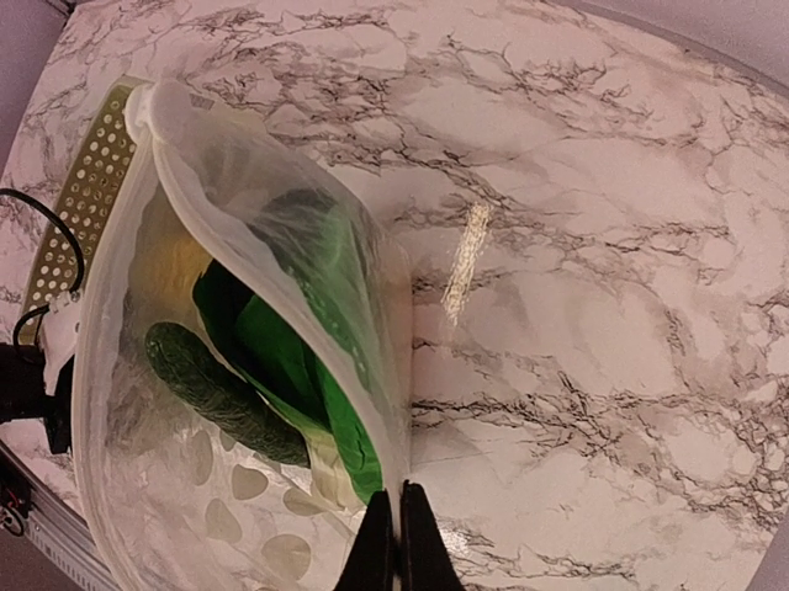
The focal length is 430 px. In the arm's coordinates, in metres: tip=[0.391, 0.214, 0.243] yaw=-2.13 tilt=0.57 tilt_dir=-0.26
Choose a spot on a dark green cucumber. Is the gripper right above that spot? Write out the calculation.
Dark green cucumber: pixel (223, 387)
Spot straight below the gripper: (443, 385)
Gap right in the image ≈ -0.053 m
Gap up in the image ≈ 0.027 m
Image right, in the arm's axes = (cos(yaw), sin(yaw)) = (cos(-2.13), sin(-2.13)) = (-0.531, -0.848)
Image up, in the arm's axes = (-sin(yaw), cos(yaw)) = (0.848, -0.531)
Move = gap right × image right + gap up × image up = -0.053 × (-0.531, -0.848) + 0.027 × (0.848, -0.531) = (0.051, 0.031) m
Target = tip + move = (0.391, 0.214) + (0.051, 0.031) = (0.442, 0.245) m
Length of the move = √(0.051² + 0.031²) = 0.060 m
Lined up (within 0.02 m)? 0.060 ≥ 0.02, so no
